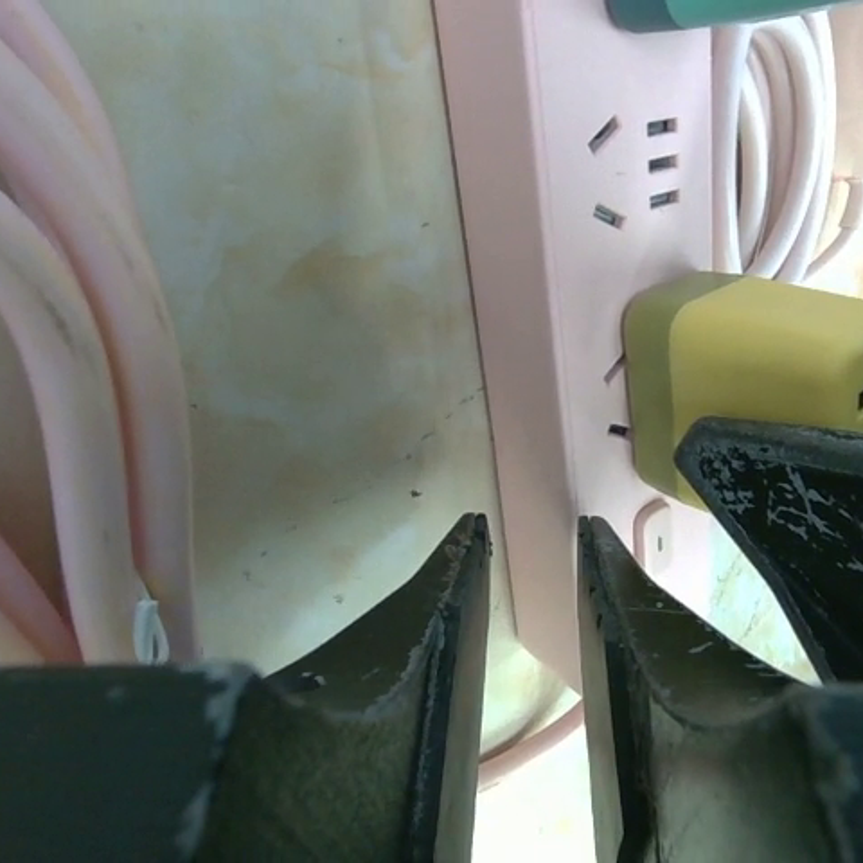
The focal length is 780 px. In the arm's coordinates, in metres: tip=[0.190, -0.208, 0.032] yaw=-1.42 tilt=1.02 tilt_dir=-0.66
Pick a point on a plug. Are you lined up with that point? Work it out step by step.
Plug: pixel (765, 360)
Going straight down, the gripper lands at: (532, 532)
Error right in the picture: about 0.012 m
Error up in the picture: about 0.037 m
Picture right, in the arm's axes = (cos(yaw), sin(yaw)) = (cos(-1.42), sin(-1.42)) = (0.150, -0.989)
Picture up, in the arm's axes = (-sin(yaw), cos(yaw)) = (0.989, 0.150)
Move = error right * picture right + error up * picture up = 0.012 * (0.150, -0.989) + 0.037 * (0.989, 0.150) = (0.038, -0.006) m
Target = tip + move = (0.190, -0.208) + (0.038, -0.006) = (0.228, -0.214) m
Distance to move = sqrt(0.038^2 + (-0.006)^2) = 0.038 m
Lined up (within 0.02 m)? 0.038 >= 0.02, so no
